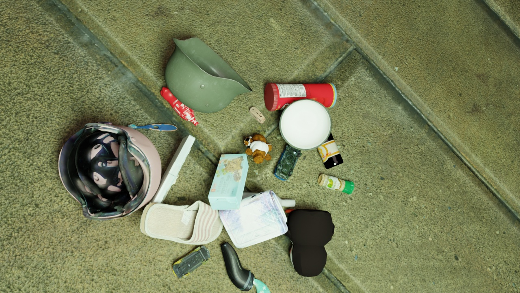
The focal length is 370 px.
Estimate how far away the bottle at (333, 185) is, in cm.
116.2
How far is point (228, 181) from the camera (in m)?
0.98
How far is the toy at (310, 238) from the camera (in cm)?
104.0
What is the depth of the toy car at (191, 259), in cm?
99.1
